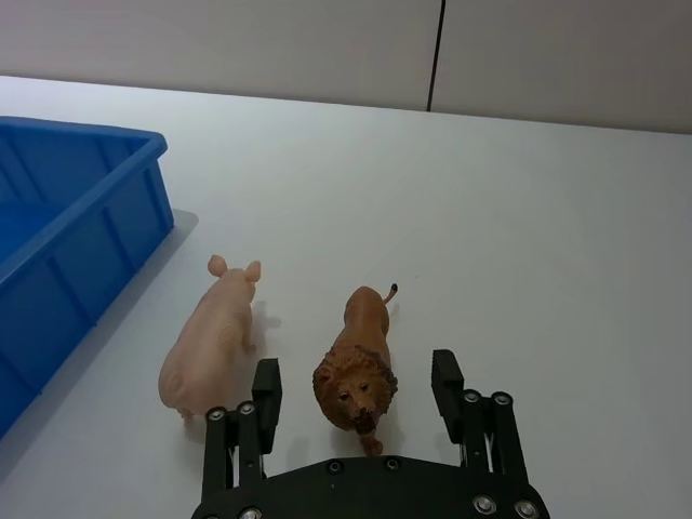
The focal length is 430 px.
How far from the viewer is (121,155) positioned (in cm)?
30.4

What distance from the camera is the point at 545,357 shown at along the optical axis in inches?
9.69

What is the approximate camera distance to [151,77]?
1.777 feet

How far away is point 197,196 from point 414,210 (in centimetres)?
18.7

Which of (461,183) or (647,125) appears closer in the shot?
(461,183)

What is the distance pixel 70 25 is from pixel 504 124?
1.734ft

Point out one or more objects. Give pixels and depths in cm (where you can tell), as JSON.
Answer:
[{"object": "brown doll", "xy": [357, 362]}, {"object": "pig", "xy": [211, 336], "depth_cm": 19.4}, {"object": "box wall", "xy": [65, 231], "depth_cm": 21.7}]

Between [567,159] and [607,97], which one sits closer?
[567,159]

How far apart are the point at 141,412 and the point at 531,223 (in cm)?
30.7

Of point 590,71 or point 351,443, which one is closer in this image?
point 351,443

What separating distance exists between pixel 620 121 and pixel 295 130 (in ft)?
1.211

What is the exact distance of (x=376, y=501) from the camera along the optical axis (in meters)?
0.101

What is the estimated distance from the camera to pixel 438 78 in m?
0.488

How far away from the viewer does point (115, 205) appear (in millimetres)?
256

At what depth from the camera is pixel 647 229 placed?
0.338 m

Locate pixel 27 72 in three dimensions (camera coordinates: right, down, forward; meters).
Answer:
(-0.423, -0.251, 0.564)

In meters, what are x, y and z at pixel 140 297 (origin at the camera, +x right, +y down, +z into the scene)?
(-0.133, 0.025, 0.276)

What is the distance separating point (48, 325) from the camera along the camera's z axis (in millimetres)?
220
